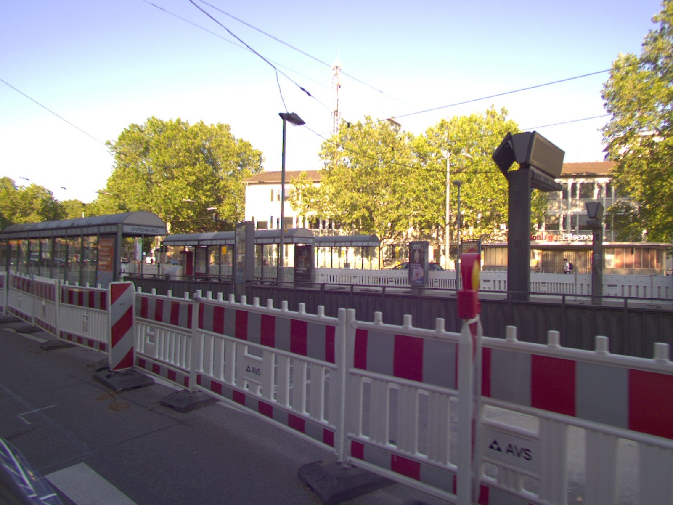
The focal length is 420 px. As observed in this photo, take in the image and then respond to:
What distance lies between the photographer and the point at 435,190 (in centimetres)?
4064

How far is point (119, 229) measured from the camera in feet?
44.7

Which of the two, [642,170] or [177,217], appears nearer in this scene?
[642,170]

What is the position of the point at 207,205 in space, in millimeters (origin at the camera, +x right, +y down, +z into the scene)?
(-19891, -6975, 65399)

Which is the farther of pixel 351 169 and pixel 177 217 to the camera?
pixel 177 217

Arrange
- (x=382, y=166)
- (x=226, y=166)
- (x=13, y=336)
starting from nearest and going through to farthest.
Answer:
1. (x=13, y=336)
2. (x=382, y=166)
3. (x=226, y=166)

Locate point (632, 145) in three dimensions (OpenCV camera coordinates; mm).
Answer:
(19725, -6898, 27427)

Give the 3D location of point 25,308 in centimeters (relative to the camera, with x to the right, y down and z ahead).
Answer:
(-658, 116, 903)

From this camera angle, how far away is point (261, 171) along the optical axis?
71648 mm

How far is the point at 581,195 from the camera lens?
4924 cm

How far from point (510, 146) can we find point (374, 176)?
1369 inches

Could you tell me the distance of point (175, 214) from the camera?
6087cm

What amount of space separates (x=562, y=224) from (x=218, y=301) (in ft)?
161

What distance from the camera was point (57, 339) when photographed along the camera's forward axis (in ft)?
25.0

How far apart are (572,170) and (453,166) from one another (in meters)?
16.3

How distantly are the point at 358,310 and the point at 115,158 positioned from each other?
59437mm

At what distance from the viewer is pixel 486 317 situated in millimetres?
6220

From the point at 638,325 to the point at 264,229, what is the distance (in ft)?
203

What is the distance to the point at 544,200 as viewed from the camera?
150 ft

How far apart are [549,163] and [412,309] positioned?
5766 centimetres

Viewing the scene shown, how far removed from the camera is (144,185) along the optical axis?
5794 centimetres

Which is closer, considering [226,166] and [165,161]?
[165,161]

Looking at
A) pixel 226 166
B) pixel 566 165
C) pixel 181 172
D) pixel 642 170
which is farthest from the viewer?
pixel 226 166
